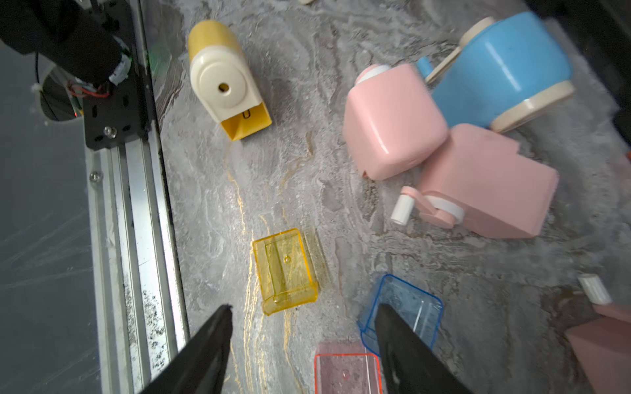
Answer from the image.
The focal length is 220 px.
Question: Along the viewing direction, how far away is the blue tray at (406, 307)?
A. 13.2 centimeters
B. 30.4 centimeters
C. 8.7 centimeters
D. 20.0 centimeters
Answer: D

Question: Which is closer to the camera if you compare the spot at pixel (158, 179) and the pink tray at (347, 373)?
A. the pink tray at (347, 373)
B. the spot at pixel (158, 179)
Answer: A

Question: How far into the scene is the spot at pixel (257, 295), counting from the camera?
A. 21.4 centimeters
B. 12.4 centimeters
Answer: A

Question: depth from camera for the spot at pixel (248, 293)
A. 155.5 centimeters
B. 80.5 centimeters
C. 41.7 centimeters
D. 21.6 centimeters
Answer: D

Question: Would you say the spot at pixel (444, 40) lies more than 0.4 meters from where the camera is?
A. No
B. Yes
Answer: A

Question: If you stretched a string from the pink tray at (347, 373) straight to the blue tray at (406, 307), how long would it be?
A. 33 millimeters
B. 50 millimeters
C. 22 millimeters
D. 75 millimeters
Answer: D

